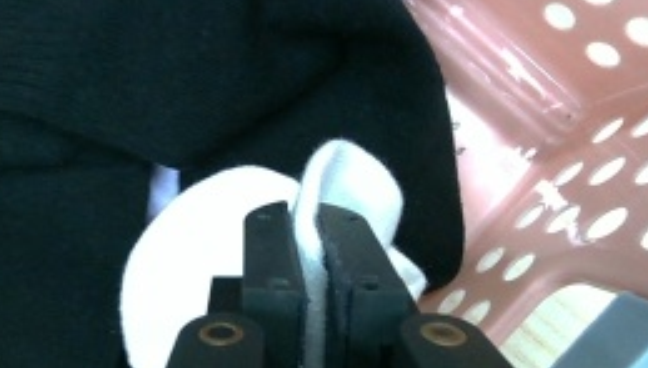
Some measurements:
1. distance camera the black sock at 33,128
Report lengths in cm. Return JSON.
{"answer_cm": 13.3}
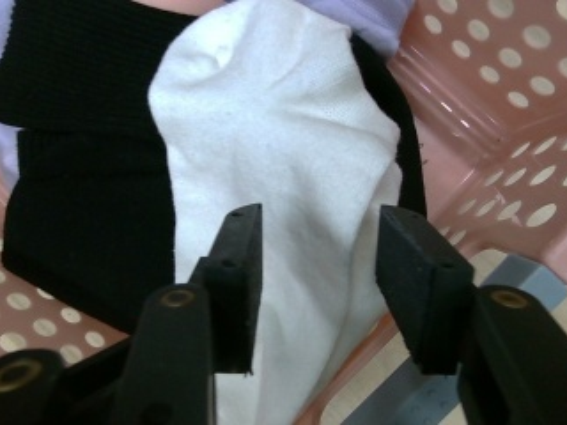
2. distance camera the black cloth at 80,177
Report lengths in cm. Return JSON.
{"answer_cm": 15.7}
